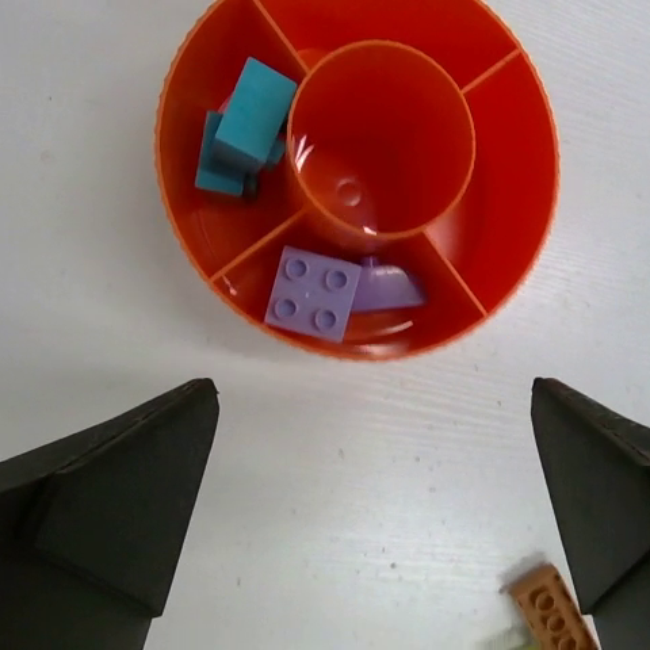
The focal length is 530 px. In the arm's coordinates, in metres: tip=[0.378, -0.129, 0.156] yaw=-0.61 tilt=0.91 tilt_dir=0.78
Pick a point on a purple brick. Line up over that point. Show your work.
Purple brick: pixel (316, 285)
Going straight down, the gripper lands at: (324, 362)
Offset right in the picture: about -0.010 m
Offset up in the picture: about 0.036 m
Picture right, in the arm's axes = (cos(yaw), sin(yaw)) = (cos(-0.61), sin(-0.61)) = (0.820, -0.573)
Picture up, in the arm's axes = (-sin(yaw), cos(yaw)) = (0.573, 0.820)
Move = offset right * picture right + offset up * picture up = -0.010 * (0.820, -0.573) + 0.036 * (0.573, 0.820) = (0.012, 0.035) m
Target = tip + move = (0.378, -0.129) + (0.012, 0.035) = (0.390, -0.094) m
Length of the move = sqrt(0.012^2 + 0.035^2) = 0.037 m
Lined up to begin with (within 0.02 m)? 0.037 >= 0.02, so no
